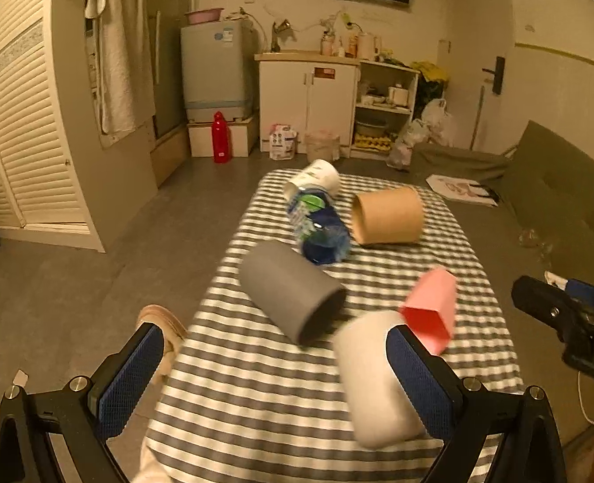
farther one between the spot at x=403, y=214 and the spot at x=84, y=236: The spot at x=84, y=236.
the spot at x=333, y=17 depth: 168.9 centimetres.
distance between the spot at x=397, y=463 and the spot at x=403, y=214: 29.6 centimetres.
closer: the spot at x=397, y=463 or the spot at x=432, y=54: The spot at x=397, y=463.
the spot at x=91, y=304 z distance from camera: 82.9 centimetres.
